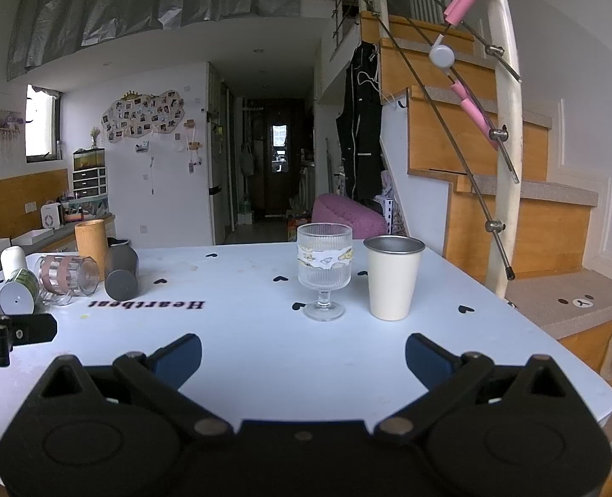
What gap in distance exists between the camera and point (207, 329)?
38.7cm

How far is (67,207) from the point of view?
2.327m

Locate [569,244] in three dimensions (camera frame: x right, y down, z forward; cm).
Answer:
(77.2, -1.9, 68.5)

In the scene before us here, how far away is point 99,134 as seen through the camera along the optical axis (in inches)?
99.53

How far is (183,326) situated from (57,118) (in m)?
3.480

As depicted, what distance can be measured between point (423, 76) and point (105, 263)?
3.571ft

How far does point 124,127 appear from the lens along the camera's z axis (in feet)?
8.376

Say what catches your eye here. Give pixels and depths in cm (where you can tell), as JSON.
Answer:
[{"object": "wooden staircase", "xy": [554, 227], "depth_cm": 66.4}, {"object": "pink pouf", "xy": [350, 218]}, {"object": "ribbed stemmed glass", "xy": [325, 271]}, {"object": "cream metal cup", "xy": [393, 276], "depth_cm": 37.8}, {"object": "white rail post", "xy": [513, 132], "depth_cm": 43.1}]

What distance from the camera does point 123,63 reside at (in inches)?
81.07

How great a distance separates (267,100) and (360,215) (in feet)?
12.585

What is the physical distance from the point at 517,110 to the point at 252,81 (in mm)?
3553

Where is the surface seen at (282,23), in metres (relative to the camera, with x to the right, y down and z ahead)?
(-0.158, -1.539, 1.760)

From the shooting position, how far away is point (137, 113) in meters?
2.534

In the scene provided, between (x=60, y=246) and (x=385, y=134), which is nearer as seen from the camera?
(x=385, y=134)

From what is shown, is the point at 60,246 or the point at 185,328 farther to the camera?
the point at 60,246

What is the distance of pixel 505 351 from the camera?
1.024ft

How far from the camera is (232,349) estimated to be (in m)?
0.344
